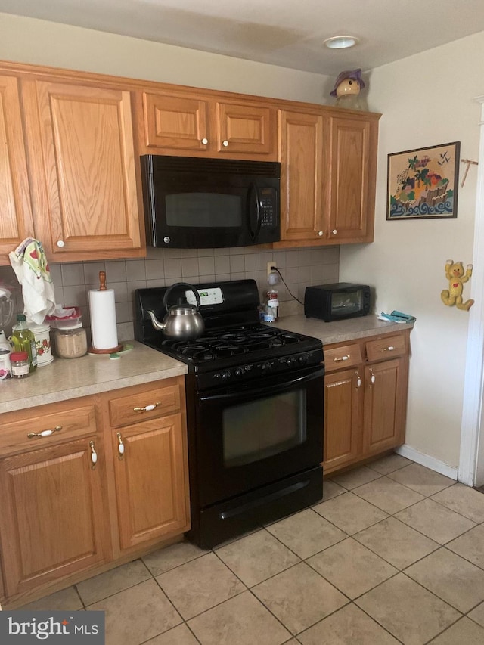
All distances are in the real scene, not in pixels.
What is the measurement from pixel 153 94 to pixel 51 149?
539 millimetres

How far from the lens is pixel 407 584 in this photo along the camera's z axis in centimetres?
206

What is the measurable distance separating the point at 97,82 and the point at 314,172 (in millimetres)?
1274

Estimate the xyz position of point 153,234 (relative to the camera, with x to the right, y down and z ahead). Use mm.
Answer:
(-413, -415, 2289)

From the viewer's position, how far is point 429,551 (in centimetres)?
226

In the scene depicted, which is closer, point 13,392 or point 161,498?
point 13,392

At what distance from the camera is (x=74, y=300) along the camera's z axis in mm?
2455

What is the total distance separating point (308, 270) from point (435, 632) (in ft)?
7.08

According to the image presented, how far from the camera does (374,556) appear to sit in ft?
7.32

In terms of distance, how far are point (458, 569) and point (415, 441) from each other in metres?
1.02

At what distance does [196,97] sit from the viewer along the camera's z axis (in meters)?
2.33

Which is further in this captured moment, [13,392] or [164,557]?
[164,557]

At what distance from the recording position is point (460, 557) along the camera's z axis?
7.26 feet

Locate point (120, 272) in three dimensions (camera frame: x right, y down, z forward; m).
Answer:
(-0.64, -0.26, 2.58)

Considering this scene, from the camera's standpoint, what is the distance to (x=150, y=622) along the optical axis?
6.20 ft

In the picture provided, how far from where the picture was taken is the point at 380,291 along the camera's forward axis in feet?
10.5

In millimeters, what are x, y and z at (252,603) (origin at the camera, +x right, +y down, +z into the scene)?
(41, 1134, 1972)

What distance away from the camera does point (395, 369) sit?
3.00 m

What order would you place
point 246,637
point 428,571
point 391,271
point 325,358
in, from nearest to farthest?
point 246,637 → point 428,571 → point 325,358 → point 391,271

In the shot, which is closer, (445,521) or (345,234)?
(445,521)

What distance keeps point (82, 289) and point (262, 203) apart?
3.39 ft

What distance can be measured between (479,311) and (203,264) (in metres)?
1.55

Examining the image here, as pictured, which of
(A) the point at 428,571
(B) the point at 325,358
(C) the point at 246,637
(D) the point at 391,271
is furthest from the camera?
(D) the point at 391,271
